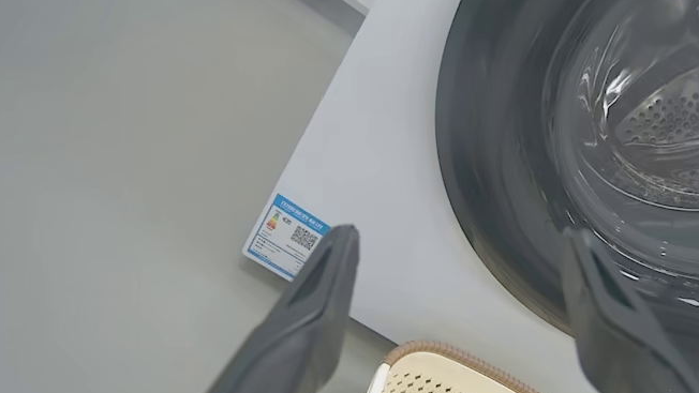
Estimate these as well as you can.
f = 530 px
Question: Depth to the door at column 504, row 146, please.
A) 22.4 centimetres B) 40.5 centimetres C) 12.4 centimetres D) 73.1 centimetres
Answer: B

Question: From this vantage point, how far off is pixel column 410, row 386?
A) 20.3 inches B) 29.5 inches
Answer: A

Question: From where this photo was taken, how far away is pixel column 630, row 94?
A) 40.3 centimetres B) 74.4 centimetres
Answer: A

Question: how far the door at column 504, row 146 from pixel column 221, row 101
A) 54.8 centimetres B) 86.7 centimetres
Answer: A

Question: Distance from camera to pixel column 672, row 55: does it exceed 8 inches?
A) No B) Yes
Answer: B

